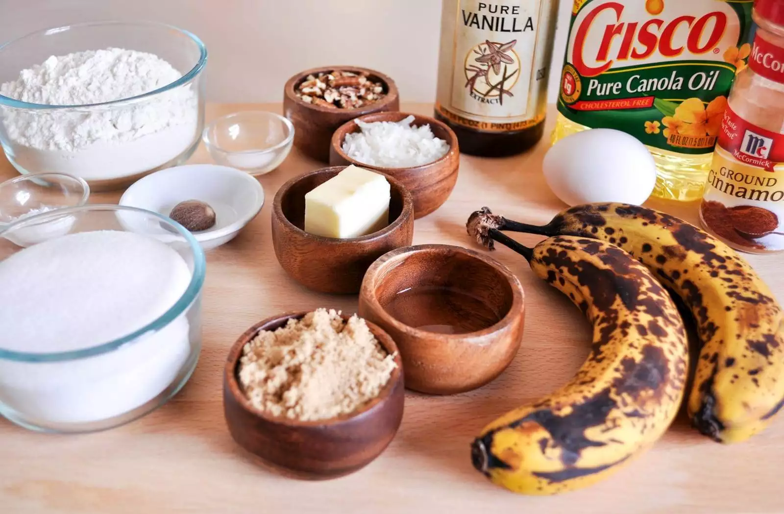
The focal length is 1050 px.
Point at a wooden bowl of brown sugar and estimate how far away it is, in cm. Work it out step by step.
Position in the image: (319, 435)
Opposite edges: (223, 408), (396, 430)
Size in pixels = √((396 − 223)² + (430 − 408)²) = 174 px
Physical size ≈ 7.2 cm
Distance from the camera = focal length × physical size / size in pixels = 1050 × 7.2 / 174 = 43.4 cm
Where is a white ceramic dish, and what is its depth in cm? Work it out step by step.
Position in the image: (205, 188)
Opposite edges: (128, 188), (261, 205)
Size in pixels = √((261 − 128)² + (205 − 188)²) = 134 px
Physical size ≈ 7.8 cm
Distance from the camera = focal length × physical size / size in pixels = 1050 × 7.8 / 134 = 61.1 cm
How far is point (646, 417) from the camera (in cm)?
44.7
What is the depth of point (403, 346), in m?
0.473
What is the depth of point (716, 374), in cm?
47.5
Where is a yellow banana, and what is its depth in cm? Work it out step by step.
Position in the image: (605, 380)
Opposite edges: (549, 493), (636, 262)
Size in pixels = √((636 − 549)² + (493 − 262)²) = 247 px
Physical size ≈ 10.7 cm
Distance from the camera = focal length × physical size / size in pixels = 1050 × 10.7 / 247 = 45.5 cm
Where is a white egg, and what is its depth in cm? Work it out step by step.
Position in the image: (600, 168)
Opposite edges: (542, 165), (655, 171)
Size in pixels = √((655 − 542)² + (171 − 165)²) = 113 px
Physical size ≈ 6.6 cm
Distance from the camera = focal length × physical size / size in pixels = 1050 × 6.6 / 113 = 61.3 cm
